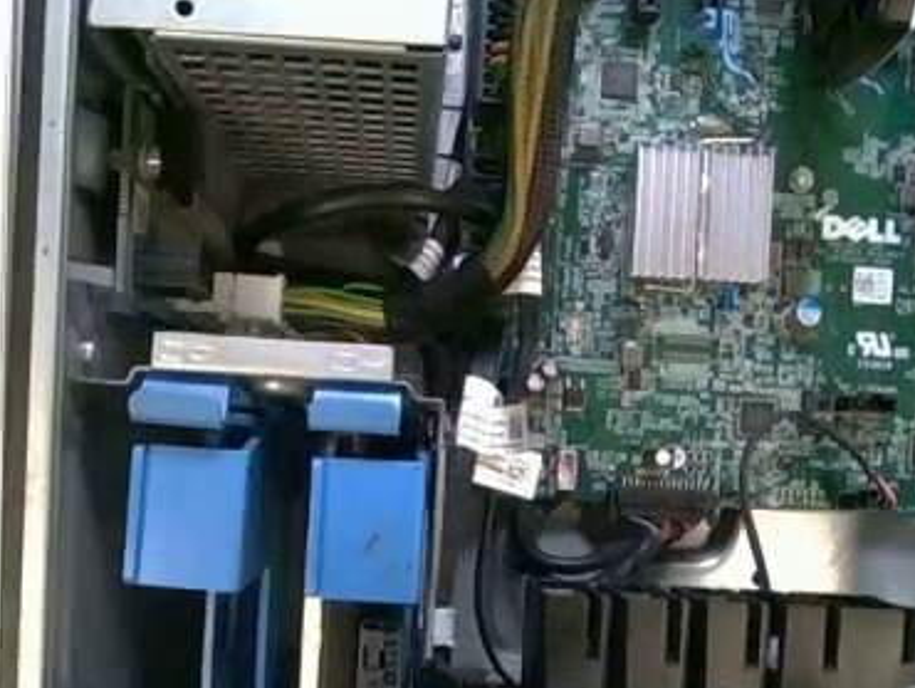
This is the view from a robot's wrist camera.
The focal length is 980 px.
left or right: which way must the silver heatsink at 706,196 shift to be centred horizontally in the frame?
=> left
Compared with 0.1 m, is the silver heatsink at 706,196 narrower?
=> Yes
